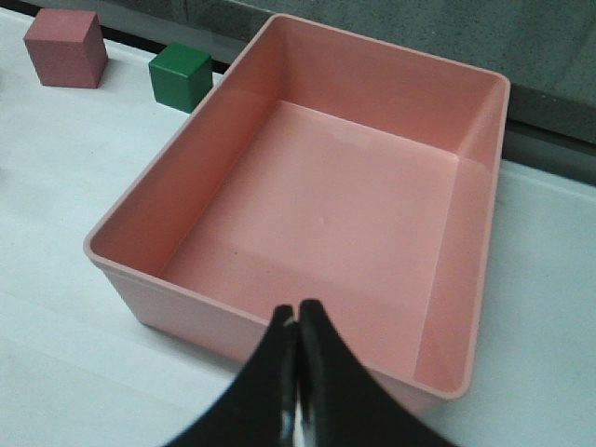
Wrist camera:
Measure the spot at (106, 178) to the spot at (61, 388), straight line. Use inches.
7.7 in
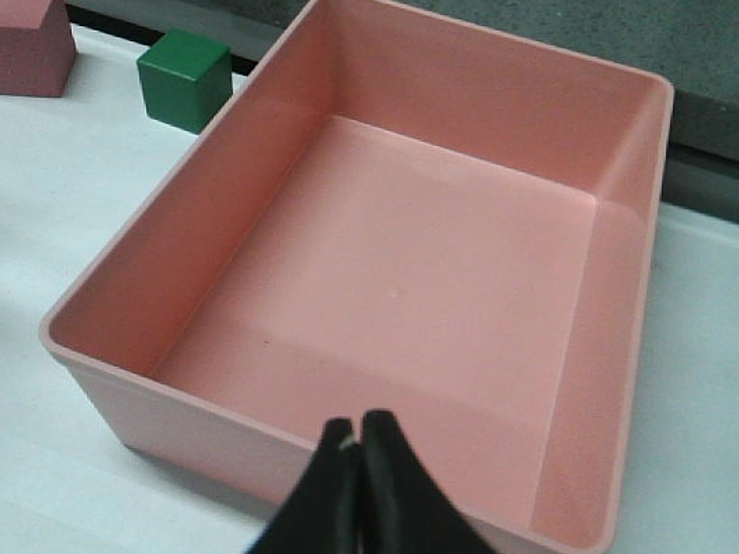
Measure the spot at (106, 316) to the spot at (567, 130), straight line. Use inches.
12.9 in
